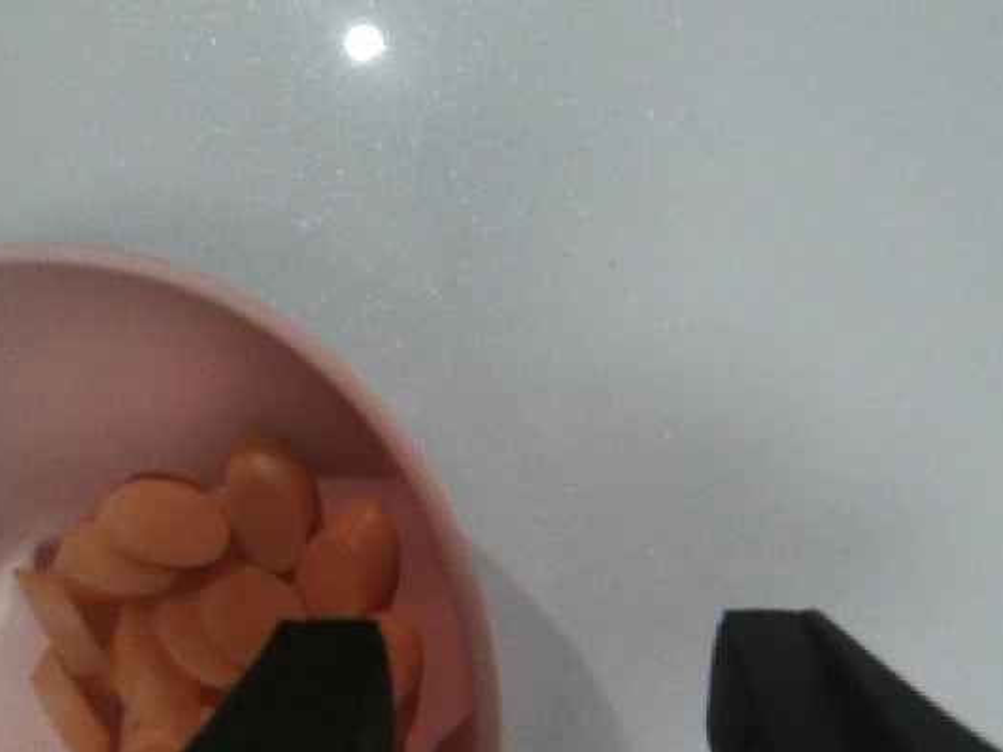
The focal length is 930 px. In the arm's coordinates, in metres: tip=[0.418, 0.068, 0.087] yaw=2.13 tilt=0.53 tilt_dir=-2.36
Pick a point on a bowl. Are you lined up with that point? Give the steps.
Bowl: at (89, 367)
Spot straight below the gripper: (591, 647)
Offset right in the picture: about -0.081 m
Offset up in the picture: about 0.050 m
Picture right, in the arm's axes = (cos(yaw), sin(yaw)) = (cos(2.13), sin(2.13)) = (-0.531, 0.848)
Picture up, in the arm's axes = (-sin(yaw), cos(yaw)) = (-0.848, -0.531)
Move = offset right * picture right + offset up * picture up = -0.081 * (-0.531, 0.848) + 0.050 * (-0.848, -0.531) = (0.001, -0.095) m
Goal = tip + move = (0.418, 0.068) + (0.001, -0.095) = (0.419, -0.027) m
Distance to move = sqrt(0.001^2 + (-0.095)^2) = 0.095 m
Lined up (within 0.02 m)? 0.095 >= 0.02, so no
